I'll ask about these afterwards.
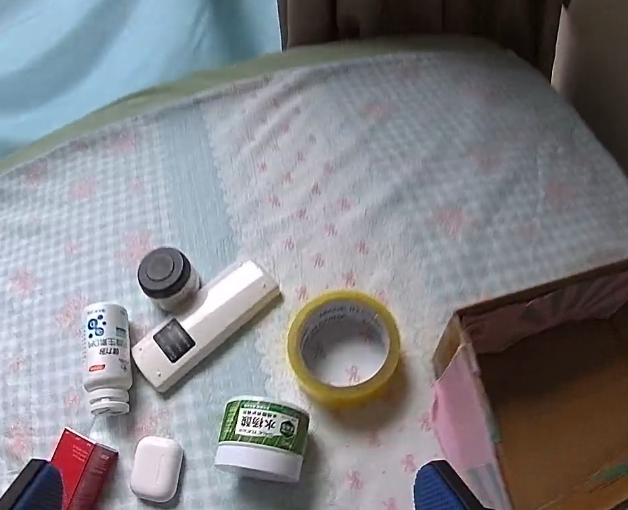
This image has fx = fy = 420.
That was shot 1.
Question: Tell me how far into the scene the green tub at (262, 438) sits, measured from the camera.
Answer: Its depth is about 273 mm.

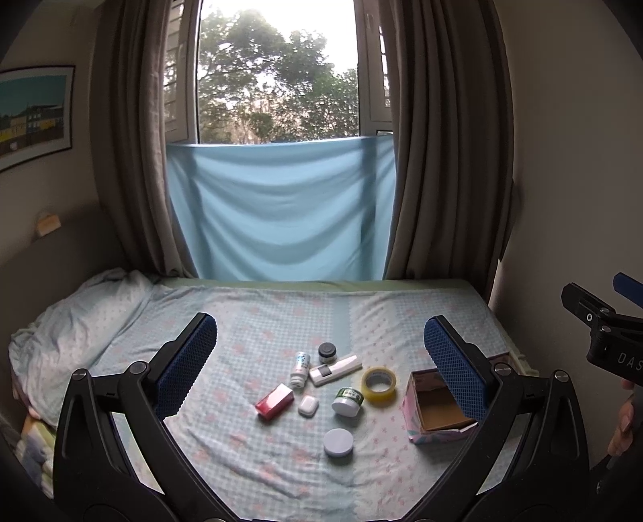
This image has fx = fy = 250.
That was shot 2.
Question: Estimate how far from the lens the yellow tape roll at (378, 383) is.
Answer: Maybe 612 mm.

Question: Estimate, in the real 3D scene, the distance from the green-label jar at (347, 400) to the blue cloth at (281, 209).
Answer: I get 938 mm.

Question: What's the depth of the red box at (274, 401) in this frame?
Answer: Depth: 533 mm.

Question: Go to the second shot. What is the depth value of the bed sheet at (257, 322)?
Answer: Close to 869 mm.

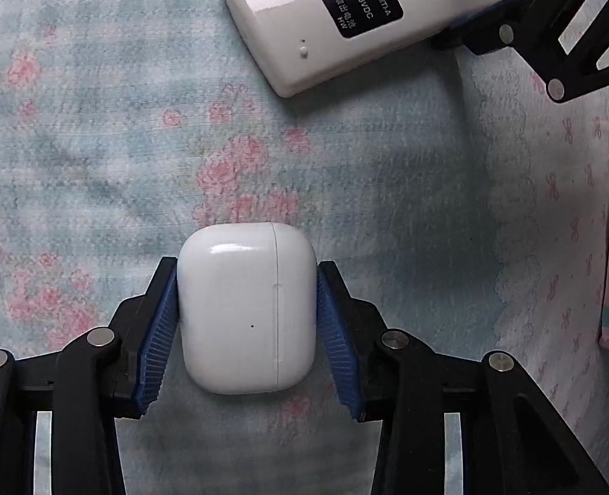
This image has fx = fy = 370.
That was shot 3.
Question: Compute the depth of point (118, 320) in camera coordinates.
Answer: The camera is 84 mm from point (118, 320).

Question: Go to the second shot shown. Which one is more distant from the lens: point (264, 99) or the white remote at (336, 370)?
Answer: I think point (264, 99).

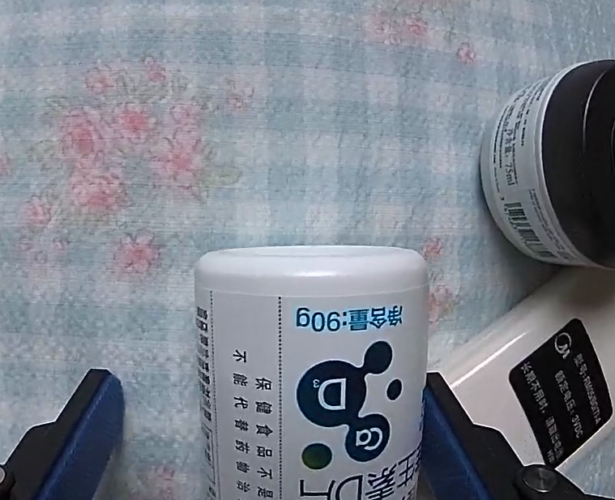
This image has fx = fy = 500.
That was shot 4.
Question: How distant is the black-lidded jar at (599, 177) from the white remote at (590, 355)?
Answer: roughly 60 mm

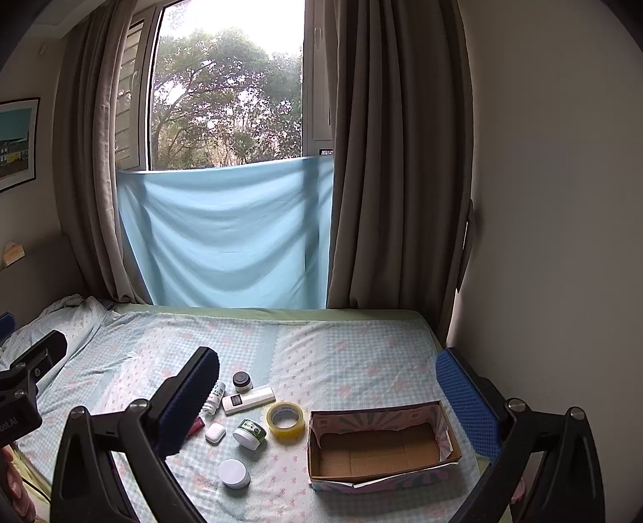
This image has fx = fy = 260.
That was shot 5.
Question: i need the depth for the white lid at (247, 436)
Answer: Its depth is about 478 mm.

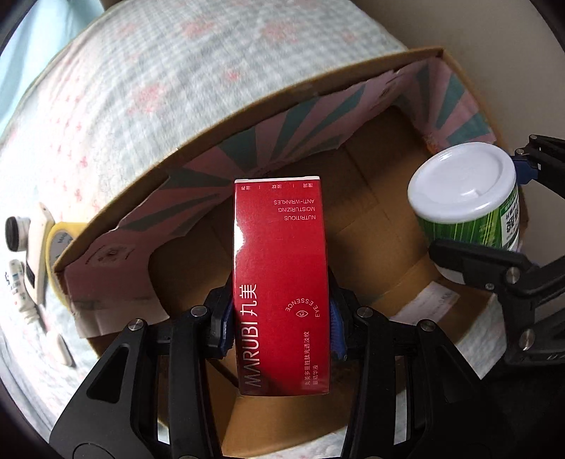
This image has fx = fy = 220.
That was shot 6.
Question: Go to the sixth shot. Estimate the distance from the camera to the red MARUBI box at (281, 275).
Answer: I'd say 86 mm.

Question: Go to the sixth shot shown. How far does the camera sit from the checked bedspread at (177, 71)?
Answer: Roughly 180 mm.

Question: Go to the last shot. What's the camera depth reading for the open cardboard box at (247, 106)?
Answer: Around 83 mm.

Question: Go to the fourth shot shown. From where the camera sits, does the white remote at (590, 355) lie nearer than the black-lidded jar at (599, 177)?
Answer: no

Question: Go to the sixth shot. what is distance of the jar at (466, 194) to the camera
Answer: It's roughly 73 mm from the lens.

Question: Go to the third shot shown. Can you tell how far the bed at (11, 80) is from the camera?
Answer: Maybe 95 mm.

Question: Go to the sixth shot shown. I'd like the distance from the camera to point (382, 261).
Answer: Roughly 180 mm.

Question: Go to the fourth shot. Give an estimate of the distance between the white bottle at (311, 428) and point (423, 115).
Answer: Straight line: 91 mm.

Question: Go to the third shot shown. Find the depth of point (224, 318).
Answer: That's 108 mm.

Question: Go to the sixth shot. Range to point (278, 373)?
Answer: Roughly 74 mm from the viewpoint.

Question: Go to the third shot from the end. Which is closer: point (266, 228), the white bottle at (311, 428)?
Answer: It looks like the white bottle at (311, 428) is nearer.

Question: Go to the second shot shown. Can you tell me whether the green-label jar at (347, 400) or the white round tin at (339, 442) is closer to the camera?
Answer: I'd say the white round tin.

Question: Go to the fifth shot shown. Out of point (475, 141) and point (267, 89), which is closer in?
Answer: The closer one is point (475, 141).

